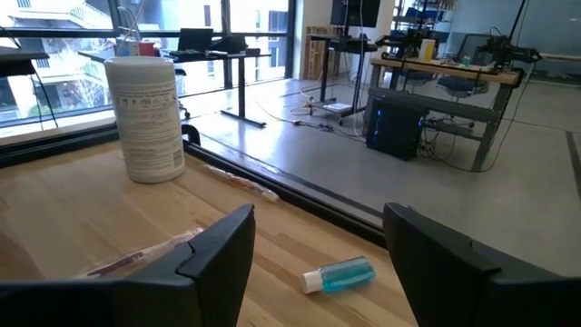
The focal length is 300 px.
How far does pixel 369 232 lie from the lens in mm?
440

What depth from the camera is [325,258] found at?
1.313 ft

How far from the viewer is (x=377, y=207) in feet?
7.01

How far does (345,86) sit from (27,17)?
4.10 metres

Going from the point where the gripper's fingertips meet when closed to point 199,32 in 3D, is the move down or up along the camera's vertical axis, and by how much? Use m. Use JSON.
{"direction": "up", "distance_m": 1.276}

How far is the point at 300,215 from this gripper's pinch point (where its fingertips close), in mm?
382

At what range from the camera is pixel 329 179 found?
247.3 centimetres

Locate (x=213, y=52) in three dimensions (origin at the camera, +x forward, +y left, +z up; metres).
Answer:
(2.775, 0.789, 1.055)

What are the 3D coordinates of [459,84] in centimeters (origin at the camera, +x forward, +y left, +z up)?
(324.0, -181.4, 88.2)

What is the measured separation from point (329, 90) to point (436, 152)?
2.21 meters

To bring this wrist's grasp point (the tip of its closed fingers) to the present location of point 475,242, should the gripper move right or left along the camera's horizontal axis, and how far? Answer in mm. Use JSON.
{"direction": "right", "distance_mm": 33}

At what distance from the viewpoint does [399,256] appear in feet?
0.30

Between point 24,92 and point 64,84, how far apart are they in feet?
1.19

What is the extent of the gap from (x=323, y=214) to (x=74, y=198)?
16.35 inches

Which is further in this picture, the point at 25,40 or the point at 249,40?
the point at 249,40

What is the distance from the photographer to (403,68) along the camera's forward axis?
3.02 meters

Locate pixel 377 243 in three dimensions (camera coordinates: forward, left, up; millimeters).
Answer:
(431, -118, -118)

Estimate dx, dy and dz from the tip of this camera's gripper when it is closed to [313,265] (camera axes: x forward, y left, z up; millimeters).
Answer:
(278, -12, -117)

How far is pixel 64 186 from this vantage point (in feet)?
1.69

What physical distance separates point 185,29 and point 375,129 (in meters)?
2.10

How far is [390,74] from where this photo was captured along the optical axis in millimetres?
3530

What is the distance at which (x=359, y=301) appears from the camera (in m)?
0.34

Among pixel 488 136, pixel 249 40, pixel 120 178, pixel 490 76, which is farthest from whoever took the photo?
pixel 249 40

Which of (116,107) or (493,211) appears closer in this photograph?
(116,107)

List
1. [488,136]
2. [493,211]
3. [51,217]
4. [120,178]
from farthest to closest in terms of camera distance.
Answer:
[488,136] → [493,211] → [120,178] → [51,217]

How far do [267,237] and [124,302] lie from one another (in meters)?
0.41

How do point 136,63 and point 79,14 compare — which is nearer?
point 136,63
